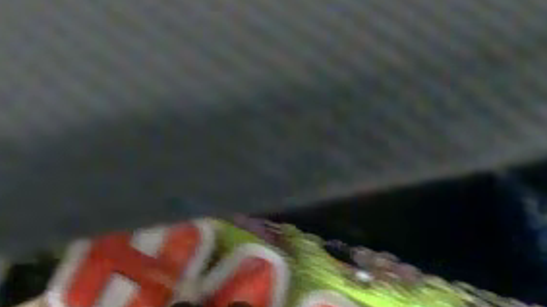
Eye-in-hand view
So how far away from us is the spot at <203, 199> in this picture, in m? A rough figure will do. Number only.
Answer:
0.08
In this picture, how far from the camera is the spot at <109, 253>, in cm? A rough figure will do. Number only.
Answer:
9
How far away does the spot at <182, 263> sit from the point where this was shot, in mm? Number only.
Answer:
91
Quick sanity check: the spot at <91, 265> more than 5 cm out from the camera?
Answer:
yes
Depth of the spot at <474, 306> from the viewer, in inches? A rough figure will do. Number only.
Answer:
4
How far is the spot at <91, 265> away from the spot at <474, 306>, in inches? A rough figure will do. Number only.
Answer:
2
